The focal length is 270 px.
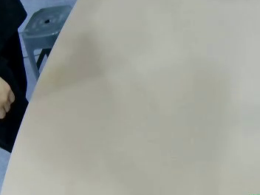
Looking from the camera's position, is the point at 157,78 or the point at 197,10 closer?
the point at 157,78

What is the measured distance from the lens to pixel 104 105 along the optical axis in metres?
0.423

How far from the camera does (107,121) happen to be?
40.5cm

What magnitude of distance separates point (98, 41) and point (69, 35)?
0.072 meters

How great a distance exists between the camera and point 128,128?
39.2 centimetres

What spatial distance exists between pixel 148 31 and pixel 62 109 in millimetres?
226

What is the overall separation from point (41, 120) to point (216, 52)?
327 millimetres

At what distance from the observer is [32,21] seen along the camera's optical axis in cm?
141.4

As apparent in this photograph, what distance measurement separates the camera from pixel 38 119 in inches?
16.74

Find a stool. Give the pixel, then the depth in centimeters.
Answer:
(46, 21), 139.8 centimeters

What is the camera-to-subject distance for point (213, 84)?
42.3 cm

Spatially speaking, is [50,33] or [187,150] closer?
[187,150]

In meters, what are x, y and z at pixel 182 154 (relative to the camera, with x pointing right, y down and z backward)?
(0.071, 0.078, -0.356)

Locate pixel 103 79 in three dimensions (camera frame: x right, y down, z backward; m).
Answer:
(-0.045, -0.030, -0.455)

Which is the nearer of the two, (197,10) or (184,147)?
(184,147)

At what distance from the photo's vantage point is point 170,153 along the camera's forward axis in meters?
0.360

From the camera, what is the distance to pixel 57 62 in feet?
1.642

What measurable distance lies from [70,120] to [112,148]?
0.088 meters
